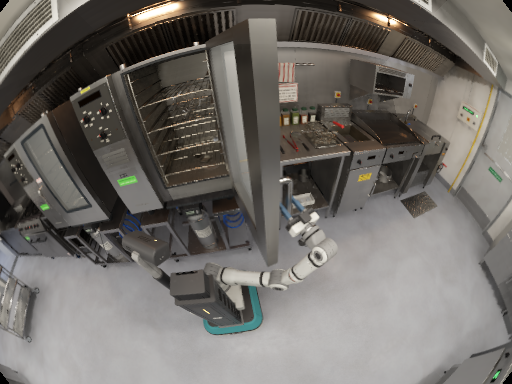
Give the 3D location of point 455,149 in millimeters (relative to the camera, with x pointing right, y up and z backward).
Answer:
(3286, 700, -1782)

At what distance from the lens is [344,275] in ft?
4.962

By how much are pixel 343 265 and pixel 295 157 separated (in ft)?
3.725

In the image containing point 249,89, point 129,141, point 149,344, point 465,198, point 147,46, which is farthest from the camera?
point 465,198

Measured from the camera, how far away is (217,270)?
976mm

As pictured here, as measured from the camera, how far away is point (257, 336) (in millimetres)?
1204

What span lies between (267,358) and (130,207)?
1546 millimetres

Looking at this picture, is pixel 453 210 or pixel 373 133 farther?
pixel 453 210

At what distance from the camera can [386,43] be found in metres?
1.229

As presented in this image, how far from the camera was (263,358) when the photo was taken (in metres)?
1.060

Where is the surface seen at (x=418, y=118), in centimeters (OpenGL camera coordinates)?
(276.1, 124.9, -218.1)

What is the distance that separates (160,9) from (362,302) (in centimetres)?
287.4

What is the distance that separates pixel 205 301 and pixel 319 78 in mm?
2111

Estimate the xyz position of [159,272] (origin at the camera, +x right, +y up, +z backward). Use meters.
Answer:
(-0.380, -0.317, -0.628)

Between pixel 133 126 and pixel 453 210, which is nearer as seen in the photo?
pixel 133 126

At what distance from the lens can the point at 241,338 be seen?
1.197 metres

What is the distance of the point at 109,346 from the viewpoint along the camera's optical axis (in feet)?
3.241

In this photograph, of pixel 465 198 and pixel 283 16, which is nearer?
pixel 283 16

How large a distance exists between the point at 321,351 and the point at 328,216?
1.429 metres

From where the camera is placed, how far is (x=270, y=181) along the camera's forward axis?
50.7 cm

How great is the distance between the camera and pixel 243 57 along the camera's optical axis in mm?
320

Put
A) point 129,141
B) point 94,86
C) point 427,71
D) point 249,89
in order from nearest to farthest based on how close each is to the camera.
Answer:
point 249,89 < point 94,86 < point 129,141 < point 427,71

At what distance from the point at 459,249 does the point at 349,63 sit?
2.735 metres
